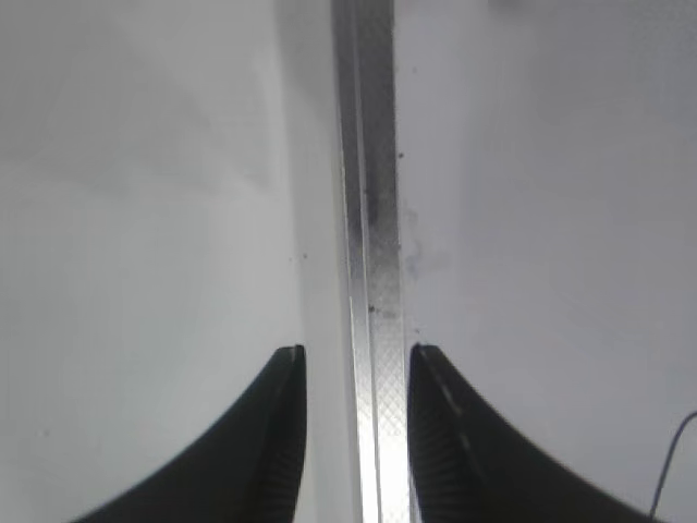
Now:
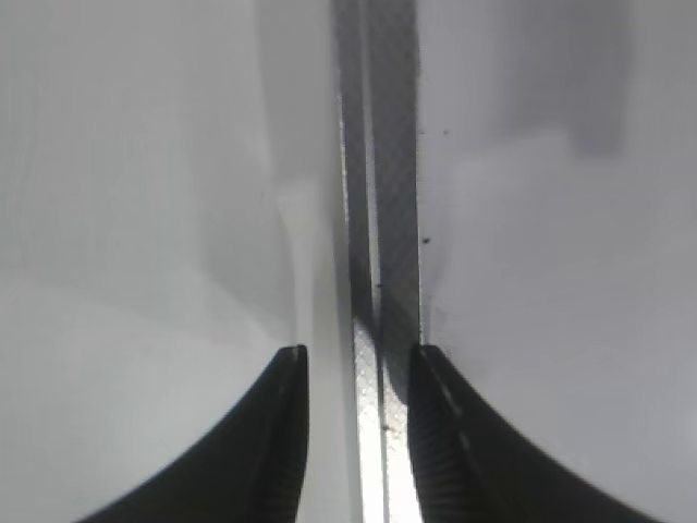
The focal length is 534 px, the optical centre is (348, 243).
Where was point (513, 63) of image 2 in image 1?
[466, 33]
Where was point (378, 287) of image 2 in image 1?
[363, 213]
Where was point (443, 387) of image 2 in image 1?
on the gripper
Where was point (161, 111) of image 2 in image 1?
[192, 72]
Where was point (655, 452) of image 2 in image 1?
[591, 354]
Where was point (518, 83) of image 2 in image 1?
[471, 49]
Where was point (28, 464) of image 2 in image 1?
[78, 366]
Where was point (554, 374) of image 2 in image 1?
[506, 287]
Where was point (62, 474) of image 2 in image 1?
[106, 374]
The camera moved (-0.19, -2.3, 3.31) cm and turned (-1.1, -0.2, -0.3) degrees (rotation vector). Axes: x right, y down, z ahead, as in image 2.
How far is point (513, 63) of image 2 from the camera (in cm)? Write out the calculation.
Match in image 1: (466, 33)
Lens distortion: small
Corrected for the turn = (466, 33) rotated by (1.1, 0.2, 0.3) degrees = (470, 22)
Disparity in x = 470 - 513 = -43 px
Pixels from centre = 470 - 348 = 122 px
Depth = (focal length * move right - pixels from centre * move ahead) / disparity = (534 * (-0.19) - 122 * 3.31) / (-43) = (-101.46 - 403.82) / (-43) = -505.28 / (-43) = 11.8 cm
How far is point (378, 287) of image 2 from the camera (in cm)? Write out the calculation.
Match in image 1: (363, 213)
Lens distortion: small
Corrected for the turn = (363, 213) rotated by (1.1, 0.2, 0.3) degrees = (365, 203)
Disparity in y = 203 - 287 = -84 px
Pixels from centre = 203 - 243 = -40 px
Depth = (focal length * move down - pixels from centre * move ahead) / disparity = (534 * (-2.3) - (-40) * 3.31) / (-84) = (-1228.2 - (-132.4)) / (-84) = -1095.8 / (-84) = 13.0 cm
